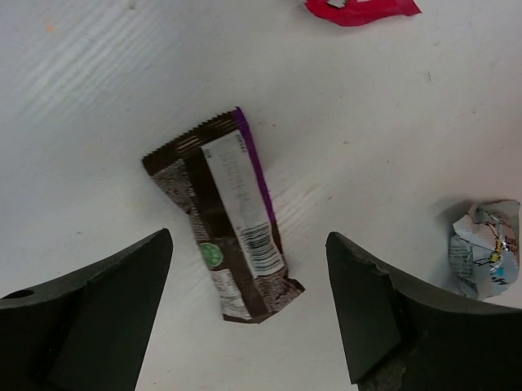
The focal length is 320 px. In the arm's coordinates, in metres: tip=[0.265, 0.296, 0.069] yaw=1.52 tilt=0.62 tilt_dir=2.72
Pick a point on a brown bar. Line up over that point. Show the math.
Brown bar: at (224, 236)
Going straight down, the gripper lands at: (235, 212)
Error right in the image ≈ -0.006 m
Error up in the image ≈ -0.013 m
Image right, in the arm's axes = (cos(yaw), sin(yaw)) = (cos(1.52), sin(1.52)) = (0.051, 0.999)
Image up, in the arm's axes = (-sin(yaw), cos(yaw)) = (-0.999, 0.051)
Move = error right · image right + error up · image up = -0.006 · (0.051, 0.999) + (-0.013) · (-0.999, 0.051) = (0.013, -0.007) m
New position = tip + move = (0.265, 0.296) + (0.013, -0.007) = (0.278, 0.289) m
Distance to move = √(0.013² + (-0.007)²) = 0.015 m
Lined up to begin with (within 0.02 m)? 0.015 < 0.02, so yes
